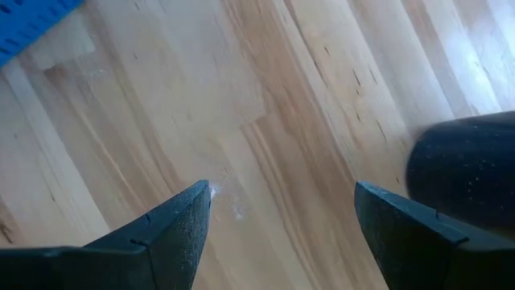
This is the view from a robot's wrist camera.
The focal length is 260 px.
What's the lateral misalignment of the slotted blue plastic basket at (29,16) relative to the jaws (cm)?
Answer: Left: 14.3 cm
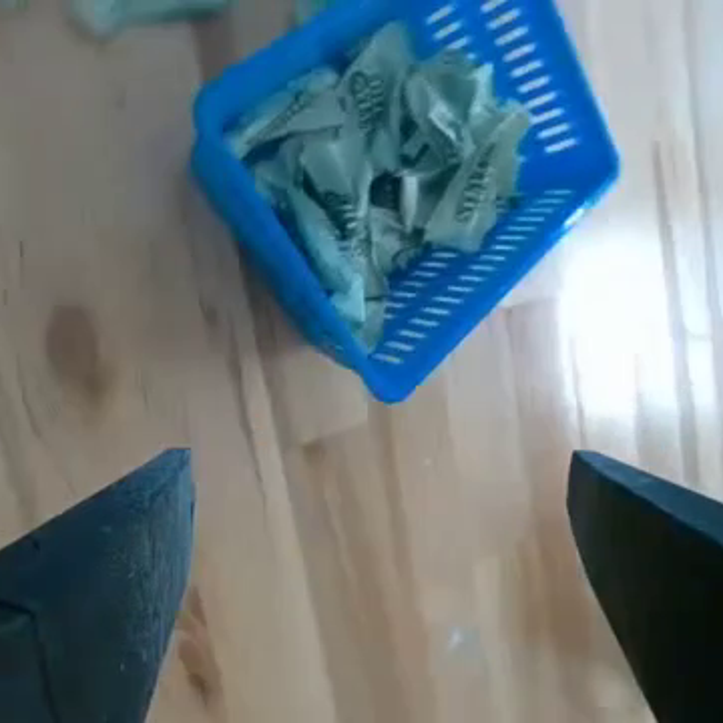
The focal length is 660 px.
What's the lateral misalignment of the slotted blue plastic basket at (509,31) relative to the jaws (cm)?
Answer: Right: 5.7 cm
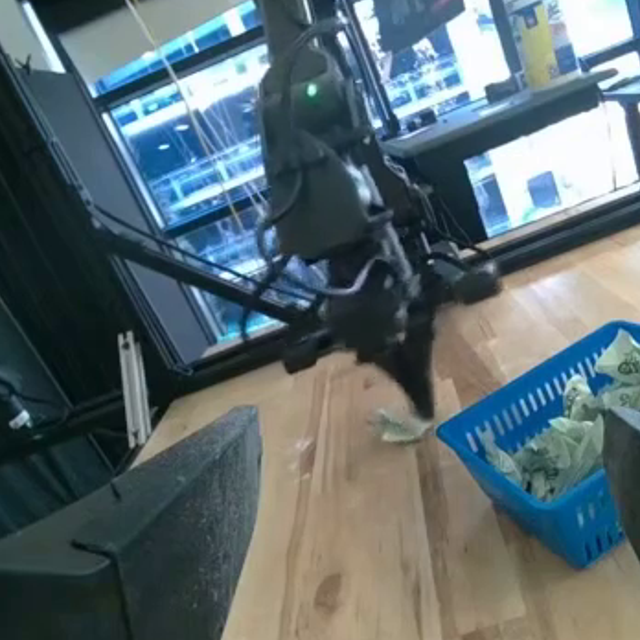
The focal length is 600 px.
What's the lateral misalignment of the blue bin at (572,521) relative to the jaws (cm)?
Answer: Right: 7.9 cm
